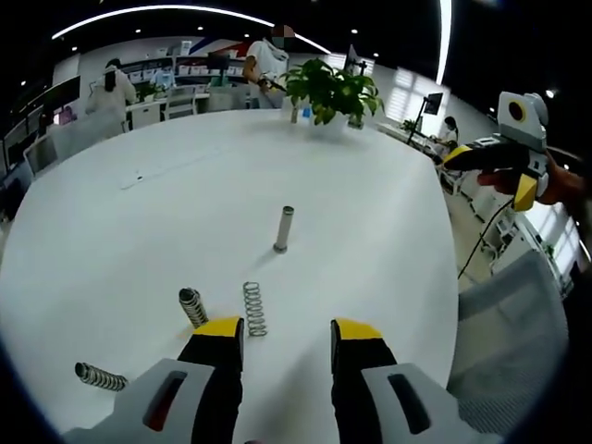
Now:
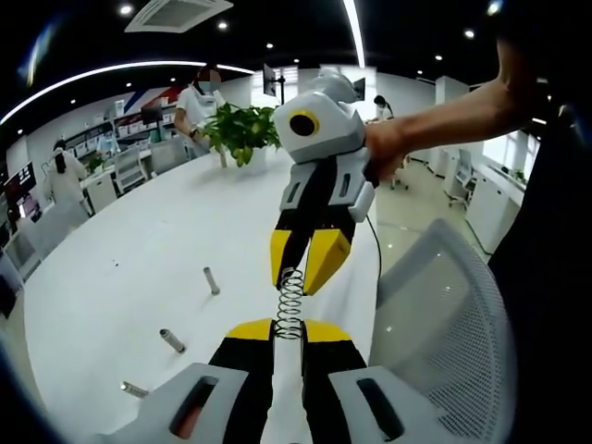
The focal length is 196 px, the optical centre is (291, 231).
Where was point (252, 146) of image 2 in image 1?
[336, 109]
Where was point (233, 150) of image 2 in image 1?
[315, 105]
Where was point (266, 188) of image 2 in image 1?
[342, 155]
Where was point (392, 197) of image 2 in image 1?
hidden
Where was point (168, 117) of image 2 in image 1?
[233, 70]
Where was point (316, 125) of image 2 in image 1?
moved
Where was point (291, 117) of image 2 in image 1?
moved
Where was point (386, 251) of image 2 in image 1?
hidden
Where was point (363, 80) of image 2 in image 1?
[440, 95]
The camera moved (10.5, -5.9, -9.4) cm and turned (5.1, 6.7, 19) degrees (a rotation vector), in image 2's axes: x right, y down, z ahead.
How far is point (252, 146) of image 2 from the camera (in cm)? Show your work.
Same point in image 1: (336, 109)
Lens distortion: too large to triangulate
Estimated depth ≈ 72.7 cm
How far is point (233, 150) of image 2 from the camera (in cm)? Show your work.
Same point in image 1: (315, 105)
Lens distortion: too large to triangulate
Estimated depth ≈ 69.3 cm
